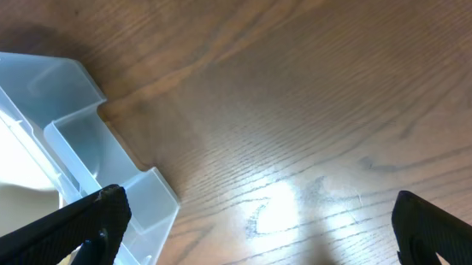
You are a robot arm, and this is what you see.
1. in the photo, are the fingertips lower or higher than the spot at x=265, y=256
Higher.
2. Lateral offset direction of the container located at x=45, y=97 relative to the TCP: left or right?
Left.
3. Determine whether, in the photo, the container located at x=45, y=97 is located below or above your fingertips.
Above.
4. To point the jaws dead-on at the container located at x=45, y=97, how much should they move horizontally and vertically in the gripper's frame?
Left 21.0 cm and down 3.1 cm.
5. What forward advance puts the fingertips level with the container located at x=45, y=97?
17.9 cm.
